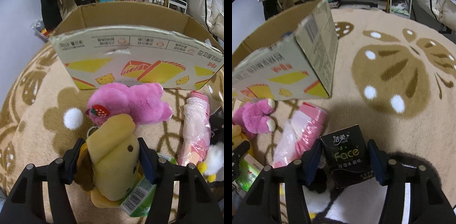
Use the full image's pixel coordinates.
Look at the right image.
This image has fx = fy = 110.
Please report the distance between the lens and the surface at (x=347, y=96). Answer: 0.156 m or so.
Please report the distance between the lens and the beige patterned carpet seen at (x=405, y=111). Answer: 0.137 m or so.
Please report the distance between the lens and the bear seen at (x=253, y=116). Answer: 0.130 m or so.
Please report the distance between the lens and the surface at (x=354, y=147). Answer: 0.108 m or so.
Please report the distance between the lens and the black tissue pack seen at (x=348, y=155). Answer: 0.106 m or so.
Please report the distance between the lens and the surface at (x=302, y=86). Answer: 0.123 m or so.
